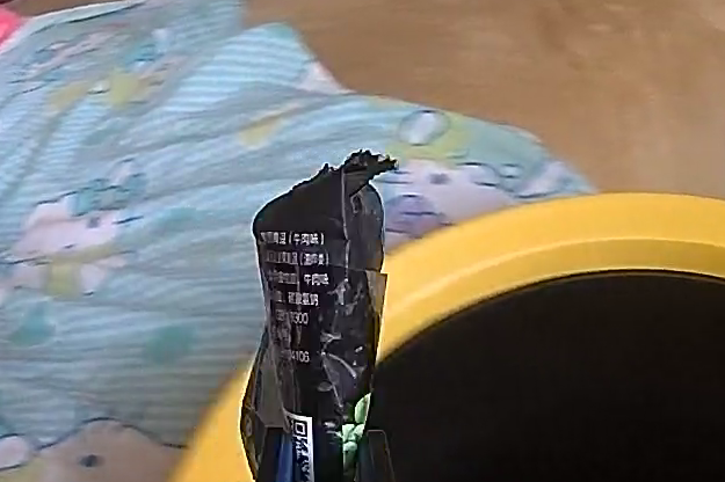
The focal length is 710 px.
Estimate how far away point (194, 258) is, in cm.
31.1
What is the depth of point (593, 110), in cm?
35.9
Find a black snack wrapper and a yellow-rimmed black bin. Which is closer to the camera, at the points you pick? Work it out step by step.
Black snack wrapper: at (319, 235), depth ~ 11.9 cm
Yellow-rimmed black bin: at (719, 397), depth ~ 24.2 cm
Comparison: 11.9 < 24.2
Closer: black snack wrapper
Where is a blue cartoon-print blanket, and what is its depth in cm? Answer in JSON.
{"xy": [94, 179], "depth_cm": 39.0}
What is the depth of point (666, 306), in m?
0.234
